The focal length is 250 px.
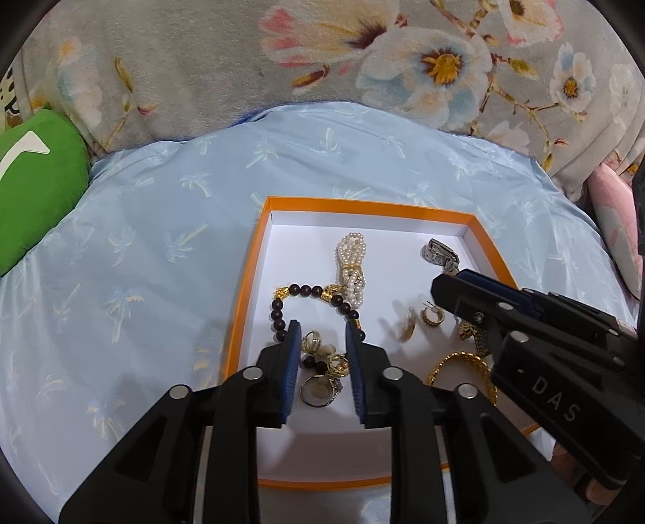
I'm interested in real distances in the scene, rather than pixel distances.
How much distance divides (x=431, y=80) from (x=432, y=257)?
0.922ft

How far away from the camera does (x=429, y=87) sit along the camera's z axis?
28.1 cm

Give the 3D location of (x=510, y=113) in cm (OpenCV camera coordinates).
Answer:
(34.1, -27.1, 29.1)

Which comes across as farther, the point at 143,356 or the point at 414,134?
the point at 414,134

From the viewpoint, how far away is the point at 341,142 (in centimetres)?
28.5

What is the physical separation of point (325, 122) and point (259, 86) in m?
0.115

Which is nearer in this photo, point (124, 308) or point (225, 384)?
point (225, 384)

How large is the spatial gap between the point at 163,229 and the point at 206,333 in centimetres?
12.3

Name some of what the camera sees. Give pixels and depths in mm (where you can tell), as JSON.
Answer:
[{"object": "blurred gold earring", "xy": [407, 329], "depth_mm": 163}, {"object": "green cushion", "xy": [32, 181]}, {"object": "floral blanket", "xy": [363, 60], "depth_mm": 255}, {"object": "pearl bracelet", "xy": [350, 262]}, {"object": "pink pillow", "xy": [616, 225]}, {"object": "gold ring", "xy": [312, 343]}]

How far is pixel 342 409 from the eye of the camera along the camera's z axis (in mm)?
125

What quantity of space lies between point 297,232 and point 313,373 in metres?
0.123

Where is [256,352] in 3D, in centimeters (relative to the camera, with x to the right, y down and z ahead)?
(-4.1, 5.7, 14.5)

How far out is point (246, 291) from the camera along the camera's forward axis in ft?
0.484

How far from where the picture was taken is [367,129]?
11.71 inches

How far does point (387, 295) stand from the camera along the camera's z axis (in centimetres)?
18.2

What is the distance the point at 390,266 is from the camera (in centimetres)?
20.0

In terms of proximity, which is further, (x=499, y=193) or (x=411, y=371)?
(x=499, y=193)

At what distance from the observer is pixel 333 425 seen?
118 mm
